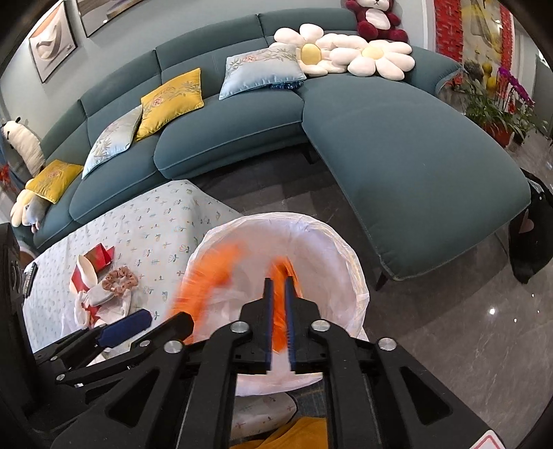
The depth of the spot at column 168, row 170 is 85 centimeters.
A string stretched from the spot at column 427, row 276 to the spot at column 391, row 345 would measure 80 centimeters.
The camera sees the spot at column 237, row 103 at a depth of 83 centimeters.
The difference in camera distance, the spot at column 291, row 110 minus the spot at column 391, row 345, is 74 centimeters.
Looking at the spot at column 438, row 319 and the spot at column 427, row 276, the one further back is the spot at column 427, row 276.
